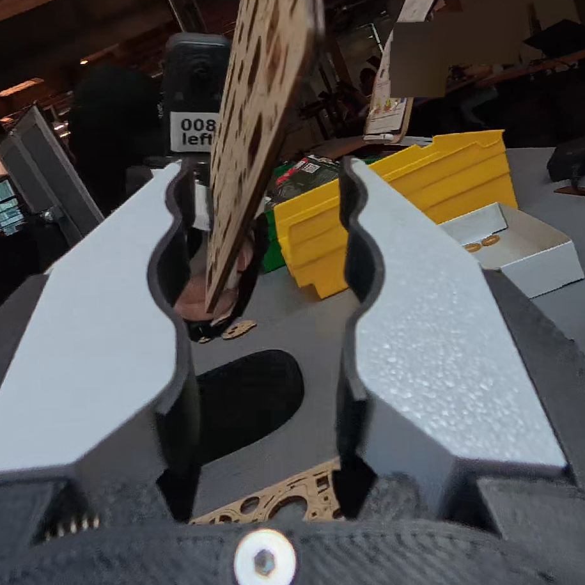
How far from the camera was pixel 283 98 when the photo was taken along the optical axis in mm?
89

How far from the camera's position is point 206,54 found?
1.005 feet

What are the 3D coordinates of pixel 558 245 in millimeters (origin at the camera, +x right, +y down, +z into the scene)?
(210, -43, 418)

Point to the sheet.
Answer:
(272, 23)

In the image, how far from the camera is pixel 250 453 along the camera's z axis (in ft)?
1.306

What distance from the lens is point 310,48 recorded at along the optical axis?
0.076 metres

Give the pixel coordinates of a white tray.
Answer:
(517, 246)

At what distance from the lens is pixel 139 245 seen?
9.8 centimetres

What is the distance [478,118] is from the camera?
13.580ft

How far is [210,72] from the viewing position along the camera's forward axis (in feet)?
1.023

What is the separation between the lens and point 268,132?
10.2cm
